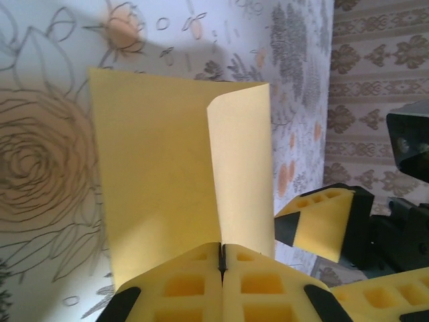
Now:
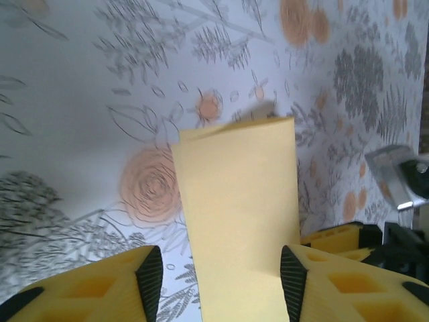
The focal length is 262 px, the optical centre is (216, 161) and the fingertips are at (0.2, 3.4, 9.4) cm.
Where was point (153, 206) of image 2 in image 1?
[27, 199]
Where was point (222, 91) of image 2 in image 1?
[146, 11]
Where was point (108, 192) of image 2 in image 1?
out of view
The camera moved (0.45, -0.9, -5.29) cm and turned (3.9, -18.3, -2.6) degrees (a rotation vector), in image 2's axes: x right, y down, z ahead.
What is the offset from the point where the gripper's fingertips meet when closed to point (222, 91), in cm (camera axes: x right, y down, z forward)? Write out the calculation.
Match in image 1: (146, 11)
Lens distortion: small
Corrected for the turn = (146, 11) rotated by (-3.9, 18.3, 2.6) degrees = (238, 37)
Shift in y = 37 - 91 = -54 px
Pixels from centre = 37 - 161 = -124 px
Depth = (focal length * move down - pixels from centre * move ahead) / shift = (262 * (-0.9) - (-124) * (-5.29)) / (-54) = (-235.8 - 655.96) / (-54) = -891.76 / (-54) = 16.5 cm
Right of the camera = (x - centre x) * depth / focal length = (222 - 216) * 16.5 / 262 = 0.4 cm
Down from the camera = (y - centre y) * depth / focal length = (91 - 161) * 16.5 / 262 = -4.4 cm
Offset = (right, down, depth) - fingertips = (0.4, -4.4, 16.5) - (0.2, 3.4, 9.4) = (0.2, -7.8, 7.1) cm
Between the fingers? no
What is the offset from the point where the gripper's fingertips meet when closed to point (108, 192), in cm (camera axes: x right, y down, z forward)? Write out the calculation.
Match in image 1: out of view, so can't triangulate
Estimated depth: about 11.8 cm
Right of the camera = (x - centre x) * depth / focal length = (108 - 216) * 11.8 / 262 = -4.9 cm
Down from the camera = (y - centre y) * depth / focal length = (192 - 161) * 11.8 / 262 = 1.4 cm
Offset = (right, down, depth) - fingertips = (-4.9, 1.4, 11.8) - (0.2, 3.4, 9.4) = (-5.1, -2.0, 2.4) cm
Between the fingers? no
